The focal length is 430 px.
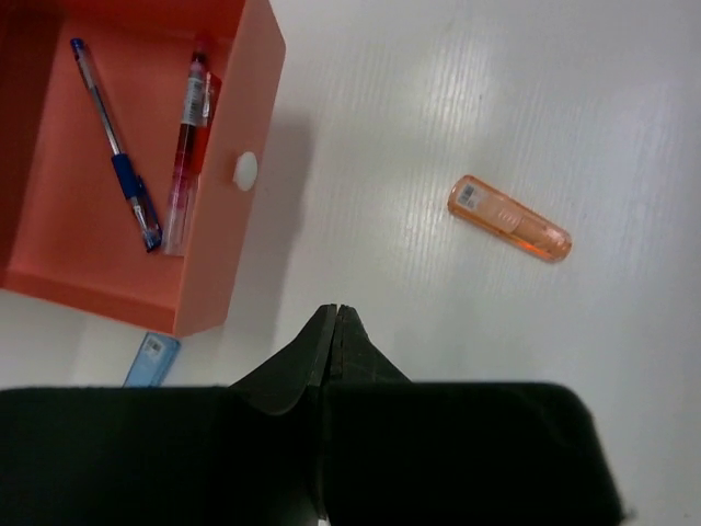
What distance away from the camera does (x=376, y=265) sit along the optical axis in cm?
30.9

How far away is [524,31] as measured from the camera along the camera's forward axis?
11.66 inches

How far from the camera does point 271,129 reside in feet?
1.093

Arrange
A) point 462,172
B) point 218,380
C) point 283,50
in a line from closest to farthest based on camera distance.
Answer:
point 283,50 < point 462,172 < point 218,380

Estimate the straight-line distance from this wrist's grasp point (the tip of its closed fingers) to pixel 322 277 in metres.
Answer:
0.168

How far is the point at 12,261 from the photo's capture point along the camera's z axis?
0.920 ft

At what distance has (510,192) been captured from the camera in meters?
0.292

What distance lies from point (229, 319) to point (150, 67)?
0.599ft

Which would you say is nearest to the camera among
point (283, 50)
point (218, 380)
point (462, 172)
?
point (283, 50)

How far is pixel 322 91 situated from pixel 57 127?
7.21 inches

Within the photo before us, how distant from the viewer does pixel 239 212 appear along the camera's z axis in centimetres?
25.4

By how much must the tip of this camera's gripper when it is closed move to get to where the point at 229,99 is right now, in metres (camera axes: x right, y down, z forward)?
(-0.056, -0.100, 0.064)

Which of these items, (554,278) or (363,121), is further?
(363,121)

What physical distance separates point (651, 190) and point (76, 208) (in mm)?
374

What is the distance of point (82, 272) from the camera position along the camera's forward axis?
0.909ft

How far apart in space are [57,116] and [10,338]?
8.44 inches

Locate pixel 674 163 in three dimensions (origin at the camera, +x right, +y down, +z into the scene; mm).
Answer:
(204, -64, 271)

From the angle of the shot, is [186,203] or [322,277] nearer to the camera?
[186,203]

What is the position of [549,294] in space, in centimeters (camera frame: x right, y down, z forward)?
(12.9, 2.0, 28.3)

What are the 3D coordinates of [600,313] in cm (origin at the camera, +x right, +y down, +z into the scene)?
(15.9, 3.3, 27.5)

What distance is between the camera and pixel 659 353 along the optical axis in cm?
26.7

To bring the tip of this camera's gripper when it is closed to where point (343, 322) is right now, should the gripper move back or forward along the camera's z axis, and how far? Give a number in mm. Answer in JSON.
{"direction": "back", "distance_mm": 24}

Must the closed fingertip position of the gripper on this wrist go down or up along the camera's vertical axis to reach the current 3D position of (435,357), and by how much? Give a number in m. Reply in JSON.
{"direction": "down", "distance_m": 0.046}

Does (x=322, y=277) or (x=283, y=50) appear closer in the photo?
(x=283, y=50)

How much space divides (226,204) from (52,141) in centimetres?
14.8

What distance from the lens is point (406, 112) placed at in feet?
1.018

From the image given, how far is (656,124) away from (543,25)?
10.0cm
